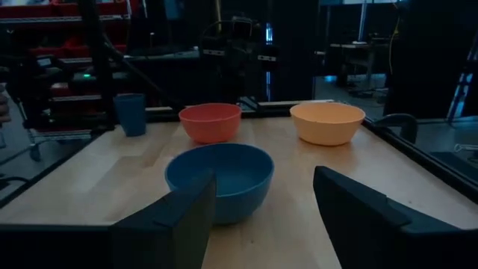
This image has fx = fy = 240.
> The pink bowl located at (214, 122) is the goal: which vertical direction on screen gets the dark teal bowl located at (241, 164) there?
up
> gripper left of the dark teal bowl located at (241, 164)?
no
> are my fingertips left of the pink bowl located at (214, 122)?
no
